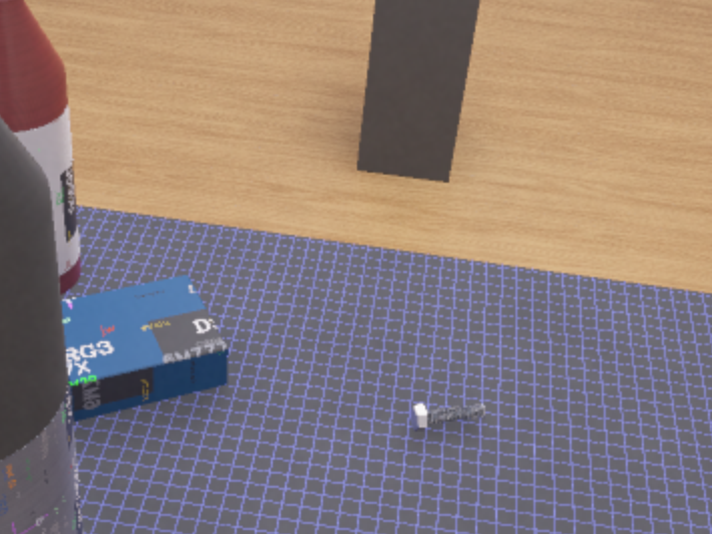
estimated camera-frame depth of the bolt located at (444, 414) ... 23.7 inches
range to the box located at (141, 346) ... 23.4 inches
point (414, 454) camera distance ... 23.2 inches
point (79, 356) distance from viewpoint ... 23.0 inches
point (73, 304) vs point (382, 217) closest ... point (73, 304)
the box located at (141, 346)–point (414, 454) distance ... 6.1 inches
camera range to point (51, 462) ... 15.0 inches
